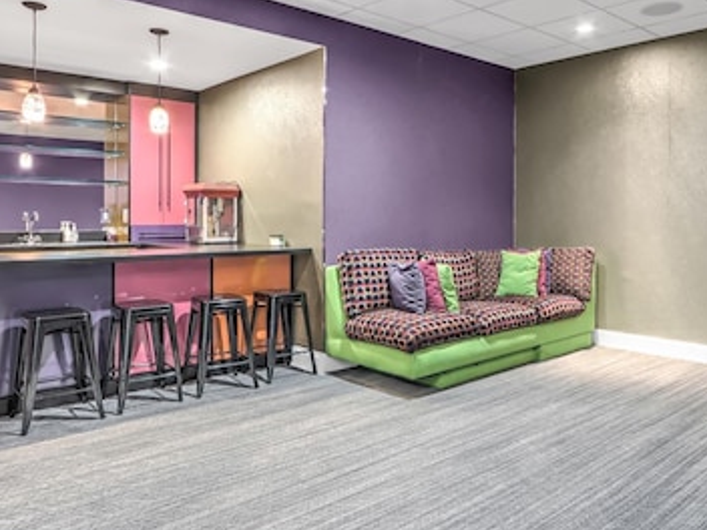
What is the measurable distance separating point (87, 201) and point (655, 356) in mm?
9055

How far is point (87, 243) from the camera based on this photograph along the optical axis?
7077mm

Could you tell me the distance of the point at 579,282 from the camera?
5775 millimetres

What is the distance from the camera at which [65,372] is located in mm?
4632

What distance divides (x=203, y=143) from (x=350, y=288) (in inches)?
119

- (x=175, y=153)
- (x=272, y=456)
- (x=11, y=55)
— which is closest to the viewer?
(x=272, y=456)

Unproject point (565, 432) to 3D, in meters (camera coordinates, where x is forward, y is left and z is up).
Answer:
(3.60, -1.26, -0.99)

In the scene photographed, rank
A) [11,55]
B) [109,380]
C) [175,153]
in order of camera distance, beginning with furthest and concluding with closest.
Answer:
[175,153], [11,55], [109,380]

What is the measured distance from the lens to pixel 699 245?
511 cm

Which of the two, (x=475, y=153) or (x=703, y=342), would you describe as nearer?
(x=703, y=342)

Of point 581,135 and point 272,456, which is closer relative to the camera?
point 272,456

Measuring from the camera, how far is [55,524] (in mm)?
2858

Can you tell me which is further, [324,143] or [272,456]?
[324,143]

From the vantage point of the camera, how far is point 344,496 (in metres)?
2.94

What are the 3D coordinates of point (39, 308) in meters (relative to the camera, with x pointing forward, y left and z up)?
(4.44, 2.01, -0.26)

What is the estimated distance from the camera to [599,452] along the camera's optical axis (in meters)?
3.27

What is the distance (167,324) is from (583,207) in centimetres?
398

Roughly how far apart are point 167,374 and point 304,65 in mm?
2777

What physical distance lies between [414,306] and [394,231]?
96cm

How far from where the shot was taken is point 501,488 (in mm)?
2915

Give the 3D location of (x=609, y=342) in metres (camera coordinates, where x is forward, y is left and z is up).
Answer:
(5.86, -2.53, -0.76)

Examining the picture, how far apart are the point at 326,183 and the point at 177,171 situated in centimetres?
265

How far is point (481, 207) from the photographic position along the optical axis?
21.1ft
